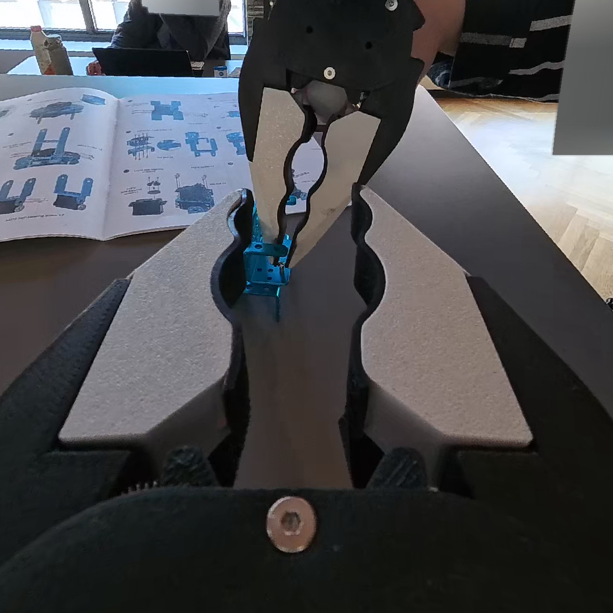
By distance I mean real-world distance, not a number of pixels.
distance from the point at x=526, y=386 to the point at x=362, y=255 is roughly 1.9 inches
In camera coordinates, the point at x=362, y=255 has a depth of 4.2 inches.
The straight-line distance between the point at x=221, y=378 and the point at x=428, y=120 is 20.0 inches.
Of the point at x=495, y=20 and the point at x=221, y=378, the camera is farther from the point at x=495, y=20.
Between the point at x=526, y=386 and the point at x=428, y=120, the object deeper in the scene is the point at x=428, y=120.
In camera coordinates, the point at x=243, y=364 has a depth of 3.3 inches.
The depth of the point at x=387, y=442 is 3.1 inches.
The straight-line distance between the point at x=387, y=442 and the point at x=495, y=20 is 11.6 inches.
